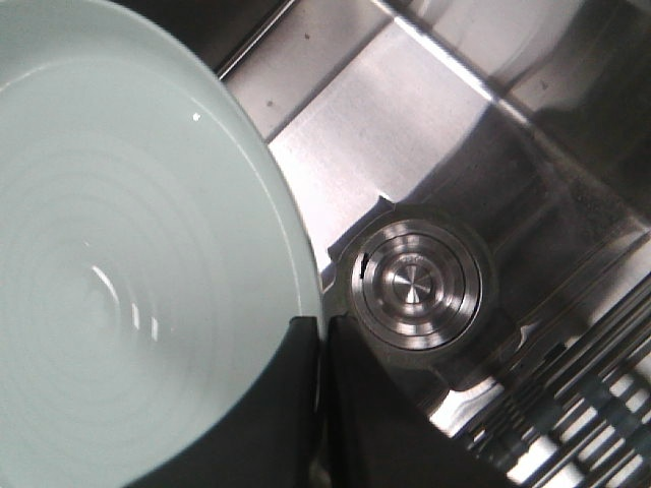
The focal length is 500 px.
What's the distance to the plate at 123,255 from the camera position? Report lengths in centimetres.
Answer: 15.9 centimetres
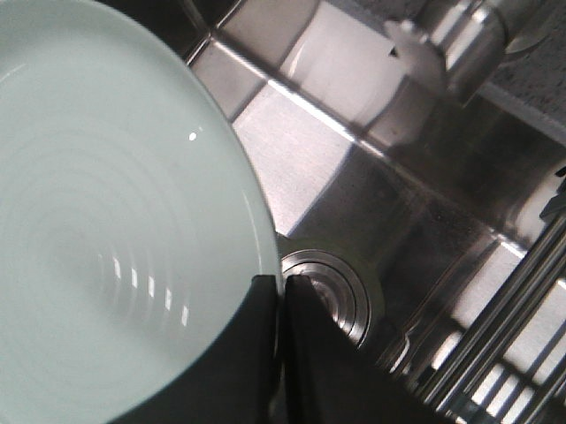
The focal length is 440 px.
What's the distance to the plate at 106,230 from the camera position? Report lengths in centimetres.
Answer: 16.0 centimetres
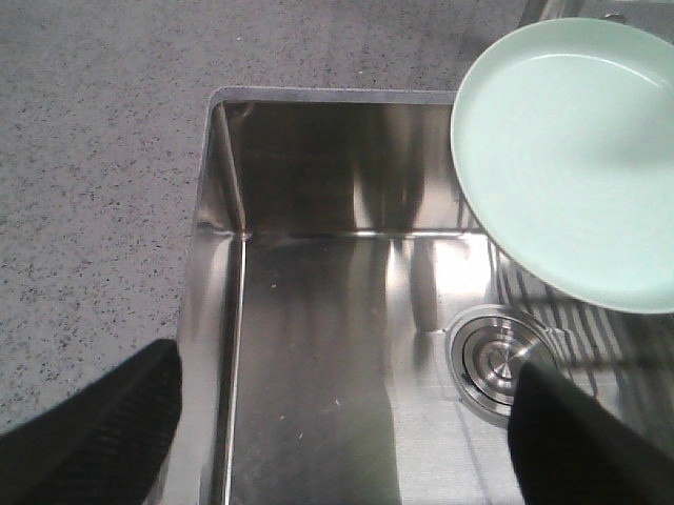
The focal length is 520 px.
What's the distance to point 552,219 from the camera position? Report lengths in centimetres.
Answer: 30.4 centimetres
